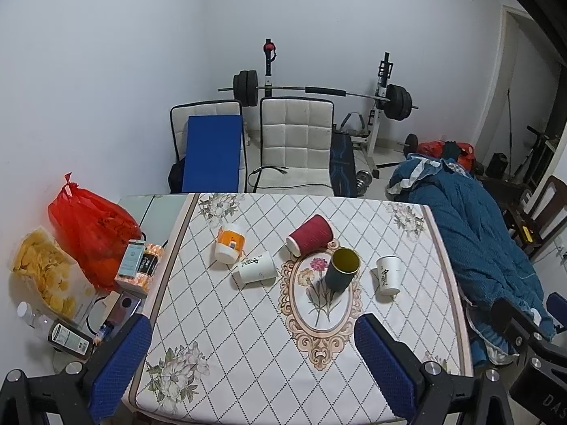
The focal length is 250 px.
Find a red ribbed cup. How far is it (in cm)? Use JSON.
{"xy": [313, 235], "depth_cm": 64.9}
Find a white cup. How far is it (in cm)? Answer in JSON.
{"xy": [388, 266], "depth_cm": 58.1}
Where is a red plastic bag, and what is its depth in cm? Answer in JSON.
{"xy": [93, 227], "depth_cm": 58.6}
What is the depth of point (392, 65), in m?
1.436
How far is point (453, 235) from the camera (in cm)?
115.9
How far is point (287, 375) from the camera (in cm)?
49.6
